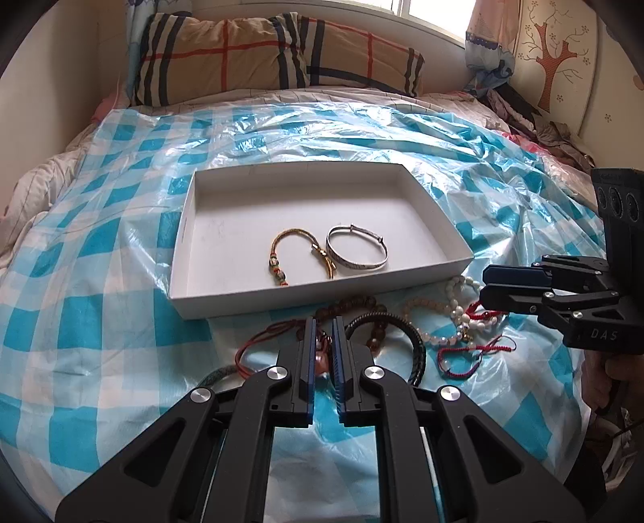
the plaid pillow at <242, 56> depth - 23.3 in
distance from camera to the spot at <323, 141> - 17.0 in
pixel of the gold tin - no gold tin visible
